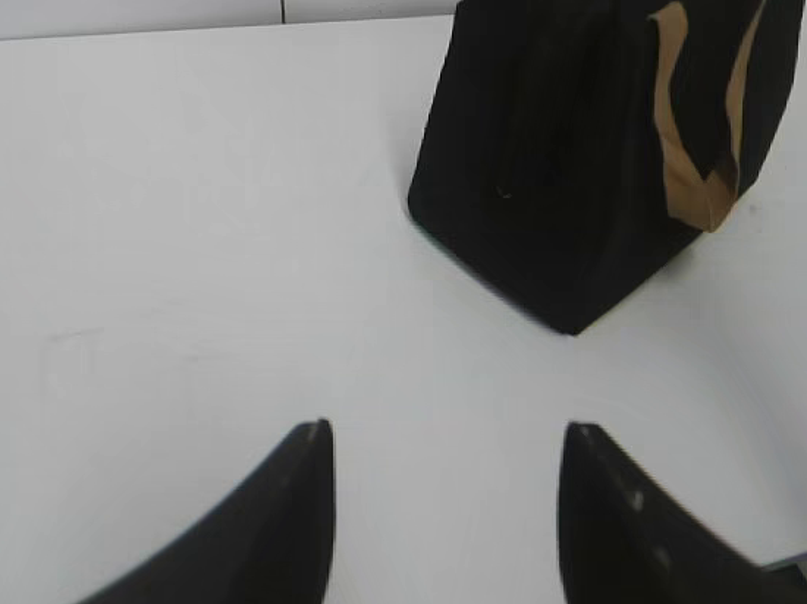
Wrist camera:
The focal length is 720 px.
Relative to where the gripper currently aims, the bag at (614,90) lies seventy-five millimetres to the right and forty-one millimetres up.
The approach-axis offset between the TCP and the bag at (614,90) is two hundred twenty-nine millimetres.
